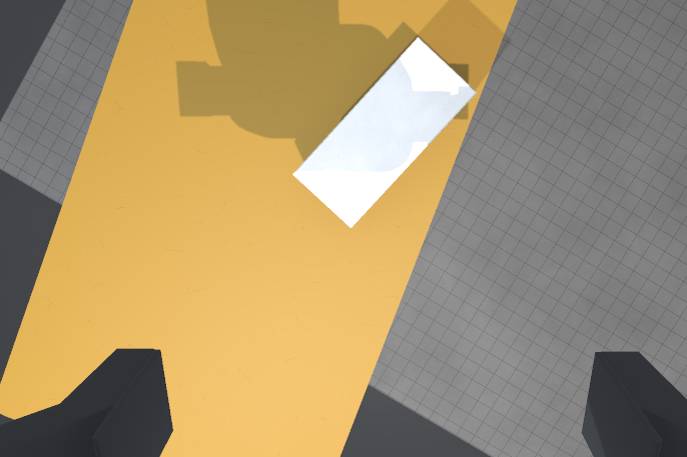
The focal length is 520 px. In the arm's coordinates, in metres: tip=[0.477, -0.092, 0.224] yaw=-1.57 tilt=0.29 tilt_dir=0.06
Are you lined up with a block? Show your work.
Block: pixel (385, 132)
Spot straight below the gripper: (384, 245)
Error right in the picture ≈ -0.001 m
Error up in the picture ≈ 0.079 m
Picture right, in the arm's axes = (cos(yaw), sin(yaw)) = (cos(-1.57), sin(-1.57)) = (0.001, -1.000)
Picture up, in the arm's axes = (-sin(yaw), cos(yaw)) = (1.000, 0.001)
Move = error right × picture right + error up × picture up = -0.001 × (0.001, -1.000) + 0.079 × (1.000, 0.001) = (0.079, 0.001) m
Goal = tip + move = (0.477, -0.092) + (0.079, 0.001) = (0.556, -0.091) m
Distance to move = √(0.079² + 0.001²) = 0.079 m
Lined up (within 0.02 m)? 0.079 ≥ 0.02, so no
